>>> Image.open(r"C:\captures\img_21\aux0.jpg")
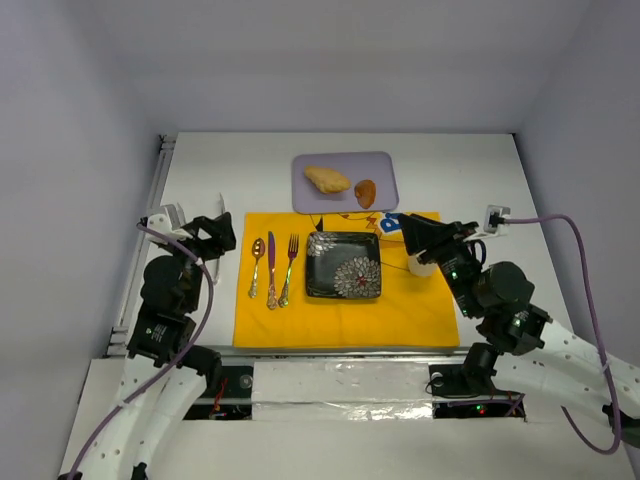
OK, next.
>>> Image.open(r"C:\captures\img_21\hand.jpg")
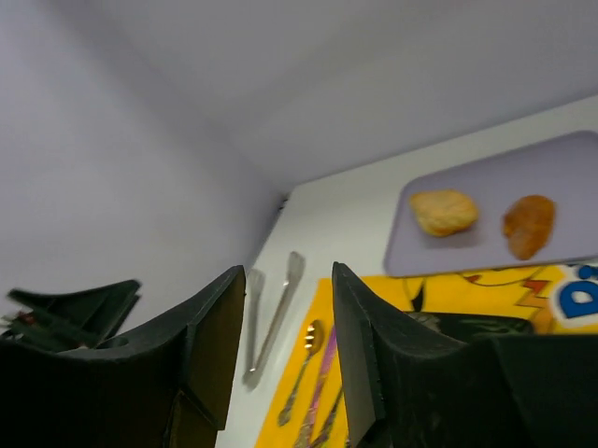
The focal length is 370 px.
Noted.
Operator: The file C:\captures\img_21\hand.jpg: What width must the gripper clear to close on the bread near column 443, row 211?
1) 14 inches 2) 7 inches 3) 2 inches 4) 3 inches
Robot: 4) 3 inches
